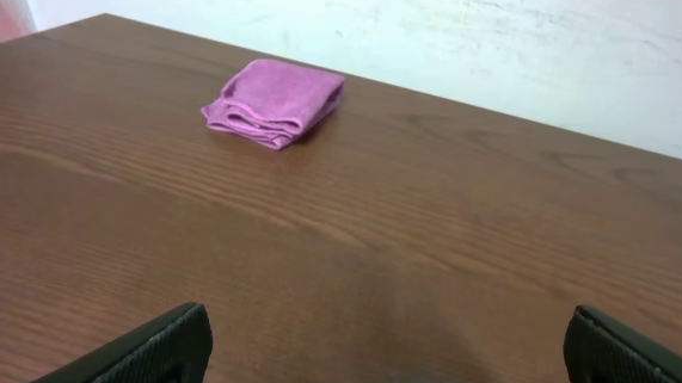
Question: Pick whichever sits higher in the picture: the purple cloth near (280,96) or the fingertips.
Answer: the purple cloth near (280,96)

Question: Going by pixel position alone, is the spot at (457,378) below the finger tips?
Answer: yes

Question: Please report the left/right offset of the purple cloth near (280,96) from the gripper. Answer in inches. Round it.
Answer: 5 in to the left

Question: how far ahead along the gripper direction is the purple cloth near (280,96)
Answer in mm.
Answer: 372 mm

